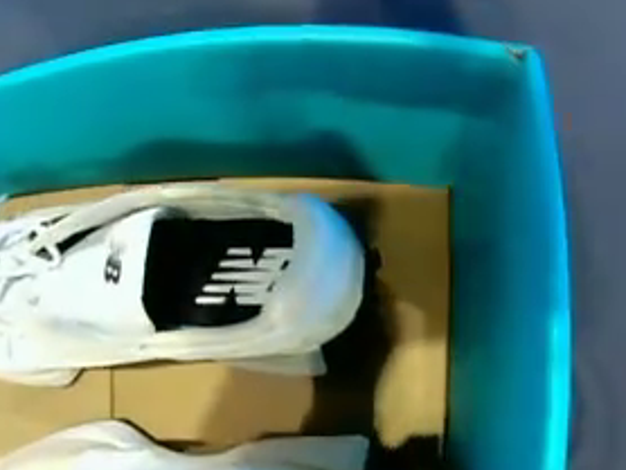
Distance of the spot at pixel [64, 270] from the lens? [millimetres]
198 mm
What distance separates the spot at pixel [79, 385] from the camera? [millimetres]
275 mm
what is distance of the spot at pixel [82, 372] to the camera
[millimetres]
277 mm
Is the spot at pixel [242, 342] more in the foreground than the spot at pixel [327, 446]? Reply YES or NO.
YES
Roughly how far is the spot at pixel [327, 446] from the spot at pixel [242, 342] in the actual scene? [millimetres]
98 mm
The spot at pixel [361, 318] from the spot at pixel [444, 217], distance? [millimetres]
81 mm
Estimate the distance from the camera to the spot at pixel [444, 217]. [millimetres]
287 mm
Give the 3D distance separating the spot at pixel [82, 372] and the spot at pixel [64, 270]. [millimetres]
113 mm
